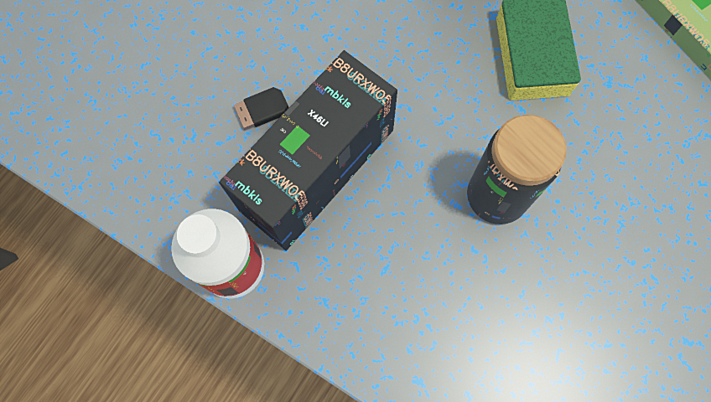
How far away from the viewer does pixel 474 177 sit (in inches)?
22.38

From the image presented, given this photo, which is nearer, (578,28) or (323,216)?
(323,216)

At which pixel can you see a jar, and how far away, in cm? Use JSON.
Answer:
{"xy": [516, 168], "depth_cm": 48.1}

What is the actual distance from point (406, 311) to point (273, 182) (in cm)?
17.5

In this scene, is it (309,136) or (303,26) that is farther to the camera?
(303,26)

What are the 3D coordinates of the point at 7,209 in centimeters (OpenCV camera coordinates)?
(-75.8, 1.9, 136.3)

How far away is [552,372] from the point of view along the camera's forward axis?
0.563 m

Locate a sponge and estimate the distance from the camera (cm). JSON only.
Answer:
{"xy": [537, 48], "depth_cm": 61.9}

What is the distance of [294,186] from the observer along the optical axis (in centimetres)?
52.0

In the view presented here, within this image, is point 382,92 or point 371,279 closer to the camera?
point 382,92

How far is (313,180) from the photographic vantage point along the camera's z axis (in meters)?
0.522

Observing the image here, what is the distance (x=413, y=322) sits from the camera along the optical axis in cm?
57.8

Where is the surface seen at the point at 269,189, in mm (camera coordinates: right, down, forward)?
(-72, -9, 520)

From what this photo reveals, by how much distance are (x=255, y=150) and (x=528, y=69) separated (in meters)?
0.281

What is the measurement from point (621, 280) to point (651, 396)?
0.345 ft

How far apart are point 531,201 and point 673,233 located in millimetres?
170

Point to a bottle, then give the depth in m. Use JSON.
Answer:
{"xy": [217, 254], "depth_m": 0.486}

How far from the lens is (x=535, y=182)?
483 millimetres

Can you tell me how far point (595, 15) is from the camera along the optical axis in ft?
2.190

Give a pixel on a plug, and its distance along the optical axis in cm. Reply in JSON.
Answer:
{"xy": [262, 108], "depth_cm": 63.0}

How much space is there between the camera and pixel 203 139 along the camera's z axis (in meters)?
0.634
